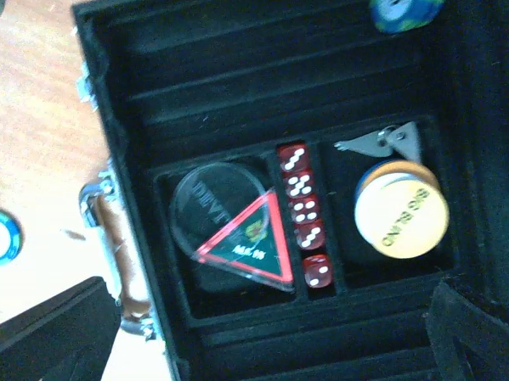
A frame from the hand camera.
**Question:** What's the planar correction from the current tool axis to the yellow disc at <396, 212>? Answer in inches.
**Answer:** Right 2.9 inches / down 1.3 inches

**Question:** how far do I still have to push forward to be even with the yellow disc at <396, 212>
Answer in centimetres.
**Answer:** 9.8 centimetres

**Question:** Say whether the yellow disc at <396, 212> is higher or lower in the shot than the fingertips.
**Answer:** Higher

